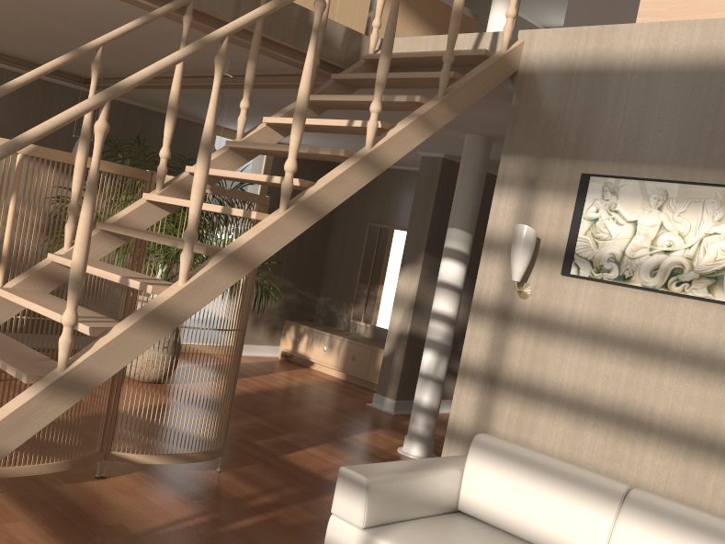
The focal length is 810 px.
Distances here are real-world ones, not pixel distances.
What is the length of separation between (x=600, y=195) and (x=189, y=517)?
2.50 metres

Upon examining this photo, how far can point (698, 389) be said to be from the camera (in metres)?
3.47

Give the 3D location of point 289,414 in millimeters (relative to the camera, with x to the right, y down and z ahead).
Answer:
(-593, 1167, 6602)

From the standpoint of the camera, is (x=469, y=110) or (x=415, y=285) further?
(x=415, y=285)

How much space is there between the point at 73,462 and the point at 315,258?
587 centimetres

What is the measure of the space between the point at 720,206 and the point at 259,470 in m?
2.98

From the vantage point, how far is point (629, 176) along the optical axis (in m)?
3.77

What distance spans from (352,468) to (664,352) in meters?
1.45

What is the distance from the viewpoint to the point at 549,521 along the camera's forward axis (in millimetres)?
3311

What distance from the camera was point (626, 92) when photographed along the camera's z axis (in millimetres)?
3832

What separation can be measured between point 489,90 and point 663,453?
6.20ft

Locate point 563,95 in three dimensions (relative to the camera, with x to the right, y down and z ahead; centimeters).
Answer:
(98, -86, 405)

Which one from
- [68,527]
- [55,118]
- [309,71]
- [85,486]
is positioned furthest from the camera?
[85,486]

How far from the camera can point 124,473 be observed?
14.4ft

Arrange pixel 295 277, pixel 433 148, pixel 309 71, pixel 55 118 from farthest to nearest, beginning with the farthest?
pixel 295 277, pixel 433 148, pixel 309 71, pixel 55 118

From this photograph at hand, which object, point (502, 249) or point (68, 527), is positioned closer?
point (68, 527)

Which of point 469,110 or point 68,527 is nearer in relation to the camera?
point 68,527

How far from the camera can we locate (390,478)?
3.28 metres

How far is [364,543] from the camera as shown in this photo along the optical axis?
315 cm

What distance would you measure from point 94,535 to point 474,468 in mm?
1704

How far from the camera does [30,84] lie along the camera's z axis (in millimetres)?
6944

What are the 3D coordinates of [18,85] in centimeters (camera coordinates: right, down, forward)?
(-143, -78, 335)

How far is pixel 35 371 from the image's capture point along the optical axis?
8.94 feet
